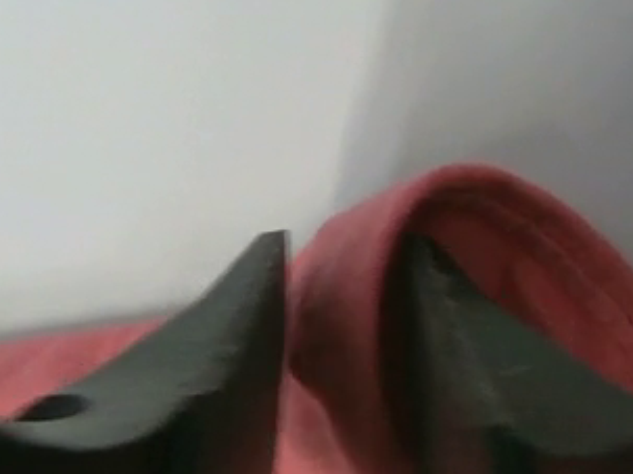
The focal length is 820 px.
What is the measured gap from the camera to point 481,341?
0.304 feet

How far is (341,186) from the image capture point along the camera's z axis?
21.8 centimetres

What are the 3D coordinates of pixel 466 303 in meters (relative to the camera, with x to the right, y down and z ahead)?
(0.019, 0.008, 0.106)

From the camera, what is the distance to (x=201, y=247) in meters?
0.243

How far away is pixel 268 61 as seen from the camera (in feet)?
0.764

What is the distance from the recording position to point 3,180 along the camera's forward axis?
0.956 ft

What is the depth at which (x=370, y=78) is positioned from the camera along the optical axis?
0.215 metres

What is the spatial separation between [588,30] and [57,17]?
18.1 cm

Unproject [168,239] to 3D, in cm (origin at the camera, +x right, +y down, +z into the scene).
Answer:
(-4.5, -0.1, 25.0)

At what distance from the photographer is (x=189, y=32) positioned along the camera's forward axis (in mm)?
249

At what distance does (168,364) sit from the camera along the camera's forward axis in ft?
0.291

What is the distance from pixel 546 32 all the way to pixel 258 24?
0.279 feet

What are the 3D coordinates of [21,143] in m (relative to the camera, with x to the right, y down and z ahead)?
(-0.103, -0.034, 0.287)

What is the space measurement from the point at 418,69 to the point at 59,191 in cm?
13.4

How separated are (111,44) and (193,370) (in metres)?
0.203

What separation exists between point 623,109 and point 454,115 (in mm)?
41

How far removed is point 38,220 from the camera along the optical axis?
0.281m
